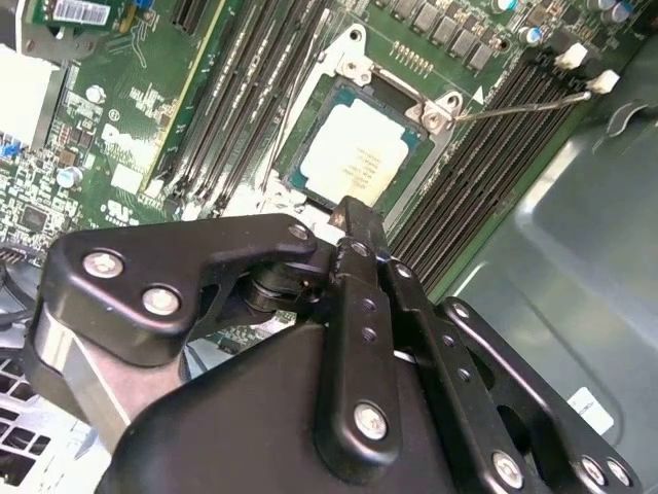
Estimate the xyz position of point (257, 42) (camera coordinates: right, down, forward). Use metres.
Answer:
(-0.032, -0.092, 0.183)

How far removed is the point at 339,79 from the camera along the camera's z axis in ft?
0.62

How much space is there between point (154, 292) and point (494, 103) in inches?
7.38

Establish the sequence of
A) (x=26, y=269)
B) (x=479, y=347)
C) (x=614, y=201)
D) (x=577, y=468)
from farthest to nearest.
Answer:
(x=26, y=269) → (x=614, y=201) → (x=479, y=347) → (x=577, y=468)

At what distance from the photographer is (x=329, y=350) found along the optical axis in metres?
0.08

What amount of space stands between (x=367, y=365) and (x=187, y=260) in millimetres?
40

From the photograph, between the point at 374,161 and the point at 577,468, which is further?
the point at 374,161

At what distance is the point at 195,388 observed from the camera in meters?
0.06

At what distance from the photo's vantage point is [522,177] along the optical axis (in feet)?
0.71

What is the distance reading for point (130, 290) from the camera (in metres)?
0.07

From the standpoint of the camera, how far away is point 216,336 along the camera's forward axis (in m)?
0.25

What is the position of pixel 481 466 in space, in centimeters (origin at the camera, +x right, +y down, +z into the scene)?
(2.5, 3.5, 6.4)

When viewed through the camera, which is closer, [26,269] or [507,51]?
[507,51]

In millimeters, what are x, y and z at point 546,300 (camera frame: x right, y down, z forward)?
(96, 24, 176)

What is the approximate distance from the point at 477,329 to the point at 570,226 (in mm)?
107

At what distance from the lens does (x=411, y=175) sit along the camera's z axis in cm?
21.4

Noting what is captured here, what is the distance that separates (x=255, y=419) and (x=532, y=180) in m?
0.21

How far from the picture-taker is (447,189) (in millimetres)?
218

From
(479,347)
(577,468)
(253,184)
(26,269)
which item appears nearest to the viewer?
(577,468)

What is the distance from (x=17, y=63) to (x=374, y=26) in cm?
16.0

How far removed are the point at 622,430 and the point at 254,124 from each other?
0.19 m

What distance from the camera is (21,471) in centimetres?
20.2

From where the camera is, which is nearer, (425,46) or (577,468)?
(577,468)
